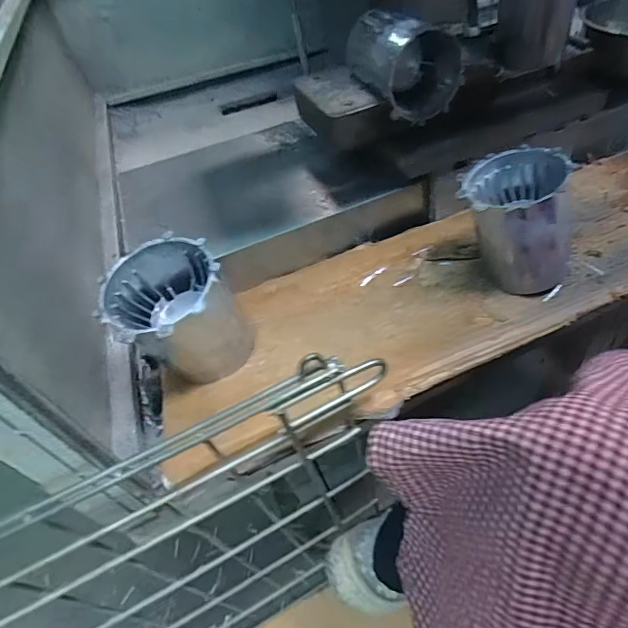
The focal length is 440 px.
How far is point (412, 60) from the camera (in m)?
0.46
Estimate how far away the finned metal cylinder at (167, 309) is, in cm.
39.4
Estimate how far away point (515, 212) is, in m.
0.39
